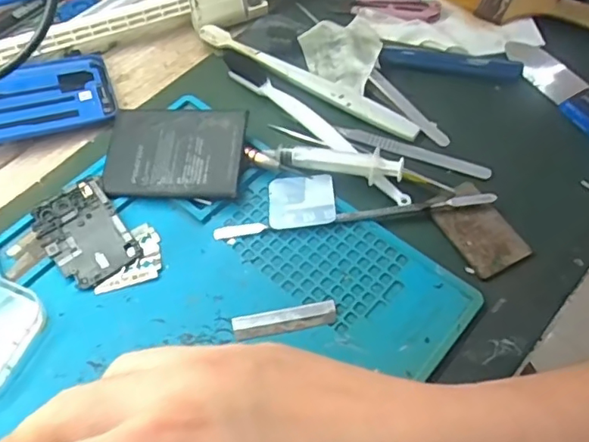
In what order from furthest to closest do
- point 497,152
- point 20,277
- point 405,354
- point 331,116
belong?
1. point 497,152
2. point 331,116
3. point 20,277
4. point 405,354

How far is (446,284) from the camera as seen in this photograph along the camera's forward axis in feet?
1.04

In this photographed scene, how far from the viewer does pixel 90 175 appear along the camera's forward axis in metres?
0.36

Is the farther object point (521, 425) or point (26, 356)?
point (26, 356)

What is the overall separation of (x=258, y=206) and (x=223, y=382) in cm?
21.7

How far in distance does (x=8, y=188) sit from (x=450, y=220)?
29.2 centimetres

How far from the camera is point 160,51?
44.6 cm

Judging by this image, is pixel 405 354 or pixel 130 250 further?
pixel 130 250

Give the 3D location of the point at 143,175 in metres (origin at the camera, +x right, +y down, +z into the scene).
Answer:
(-0.097, -0.029, 0.356)

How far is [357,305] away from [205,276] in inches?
3.59

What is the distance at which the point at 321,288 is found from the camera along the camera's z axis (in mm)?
322

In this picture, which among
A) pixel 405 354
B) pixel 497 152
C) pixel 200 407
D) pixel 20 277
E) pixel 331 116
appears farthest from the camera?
pixel 497 152

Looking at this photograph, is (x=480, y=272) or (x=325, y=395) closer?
(x=325, y=395)

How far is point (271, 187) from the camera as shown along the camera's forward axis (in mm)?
363

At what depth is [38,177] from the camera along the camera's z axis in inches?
15.00

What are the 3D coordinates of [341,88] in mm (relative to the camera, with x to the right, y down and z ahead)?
(34, -96, 404)

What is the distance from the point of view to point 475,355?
29.9cm

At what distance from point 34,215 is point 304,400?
0.27 m

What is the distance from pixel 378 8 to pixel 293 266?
24.0 cm

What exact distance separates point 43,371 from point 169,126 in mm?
168

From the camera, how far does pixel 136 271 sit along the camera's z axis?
0.33 metres

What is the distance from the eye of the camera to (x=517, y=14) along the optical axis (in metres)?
0.44

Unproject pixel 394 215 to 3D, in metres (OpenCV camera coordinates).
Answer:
(0.062, -0.003, 0.342)
